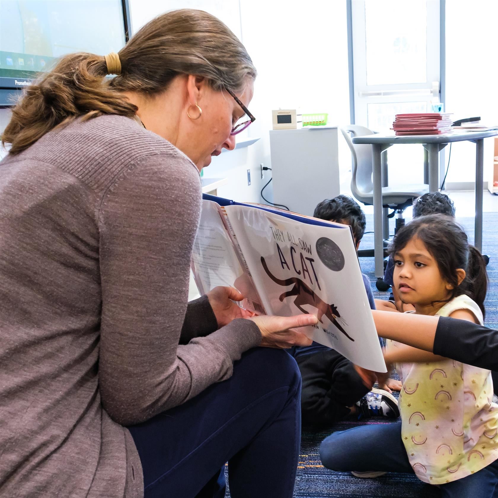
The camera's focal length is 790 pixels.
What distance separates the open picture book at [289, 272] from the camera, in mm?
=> 1310 millimeters.
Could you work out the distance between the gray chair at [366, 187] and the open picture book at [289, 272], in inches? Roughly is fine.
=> 83 inches.
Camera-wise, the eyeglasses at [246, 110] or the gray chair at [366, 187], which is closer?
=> The eyeglasses.
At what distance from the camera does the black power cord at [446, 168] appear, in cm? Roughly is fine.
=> 490 centimeters.
